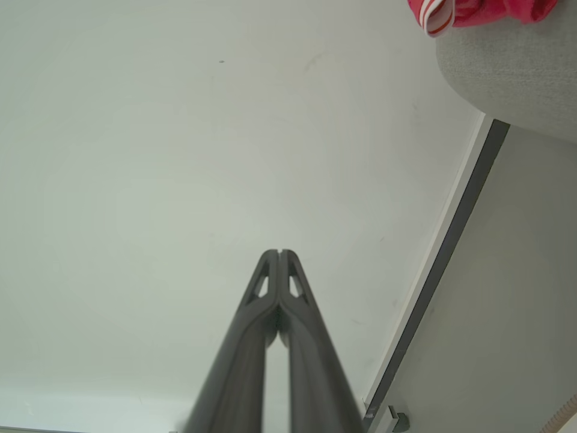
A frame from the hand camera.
The camera sees the seat at <561, 72> at a depth of 0.195 metres.
Out of the spot at pixel <487, 186> and the spot at pixel <508, 417>, the one further from the camera is the spot at pixel <487, 186>.
The distance from the camera to the spot at pixel <128, 92> is 0.541 metres.
In this image, the depth of the spot at pixel <377, 76> is roughly 0.559 metres.
